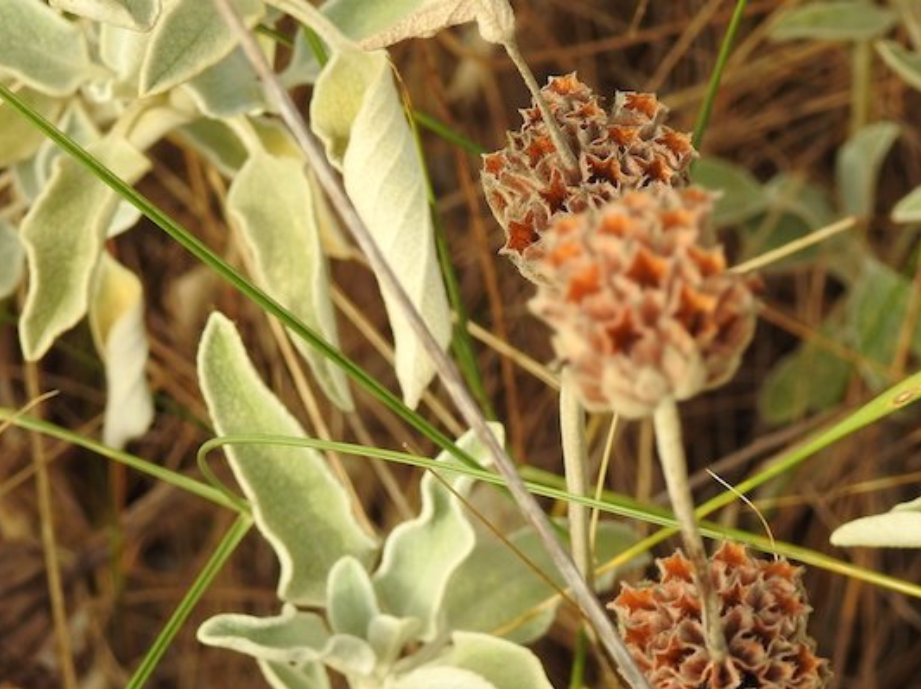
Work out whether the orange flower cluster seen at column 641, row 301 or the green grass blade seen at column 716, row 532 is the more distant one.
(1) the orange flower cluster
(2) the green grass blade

(2)

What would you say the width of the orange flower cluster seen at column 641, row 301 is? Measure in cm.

2.8 cm.

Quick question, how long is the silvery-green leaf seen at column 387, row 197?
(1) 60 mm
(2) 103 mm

(1)

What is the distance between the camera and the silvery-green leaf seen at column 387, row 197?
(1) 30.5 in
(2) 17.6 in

(2)

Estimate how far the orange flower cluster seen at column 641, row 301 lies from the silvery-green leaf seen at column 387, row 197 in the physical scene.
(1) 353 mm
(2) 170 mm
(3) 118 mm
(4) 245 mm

(3)

